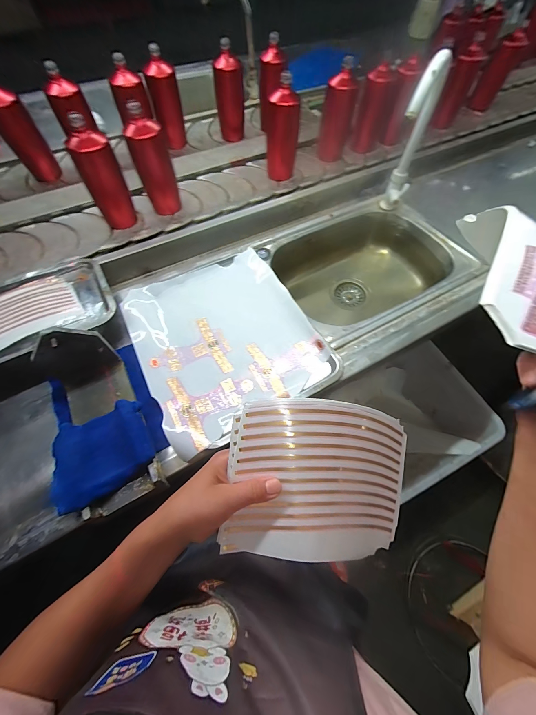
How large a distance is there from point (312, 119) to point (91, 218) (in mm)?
825

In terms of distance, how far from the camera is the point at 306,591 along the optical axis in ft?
1.067

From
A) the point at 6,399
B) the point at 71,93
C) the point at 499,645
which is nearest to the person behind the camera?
the point at 499,645

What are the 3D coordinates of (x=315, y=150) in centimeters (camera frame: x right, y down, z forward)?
(14.4, -62.5, 84.8)

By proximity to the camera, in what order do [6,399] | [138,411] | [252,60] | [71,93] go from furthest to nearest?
[252,60] > [71,93] > [6,399] > [138,411]

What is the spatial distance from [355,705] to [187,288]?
607mm

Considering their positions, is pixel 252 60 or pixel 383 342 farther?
pixel 252 60

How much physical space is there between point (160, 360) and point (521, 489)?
505mm

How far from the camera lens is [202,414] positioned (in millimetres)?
456

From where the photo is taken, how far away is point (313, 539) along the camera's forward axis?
308mm

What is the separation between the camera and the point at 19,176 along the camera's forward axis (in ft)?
2.698

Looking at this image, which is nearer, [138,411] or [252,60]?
[138,411]

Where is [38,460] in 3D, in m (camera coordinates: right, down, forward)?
(-0.359, 0.162, 0.439)

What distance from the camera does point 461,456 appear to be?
842mm

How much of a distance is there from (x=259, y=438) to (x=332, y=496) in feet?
0.387

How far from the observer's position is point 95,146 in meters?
0.549

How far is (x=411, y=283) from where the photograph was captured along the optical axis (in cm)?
74.4

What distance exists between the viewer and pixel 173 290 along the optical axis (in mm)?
599

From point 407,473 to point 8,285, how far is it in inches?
47.37

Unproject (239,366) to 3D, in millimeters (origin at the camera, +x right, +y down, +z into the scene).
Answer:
(-53, 16, 512)

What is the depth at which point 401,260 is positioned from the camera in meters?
0.785

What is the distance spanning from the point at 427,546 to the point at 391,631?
0.279 meters

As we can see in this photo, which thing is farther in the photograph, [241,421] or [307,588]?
[307,588]
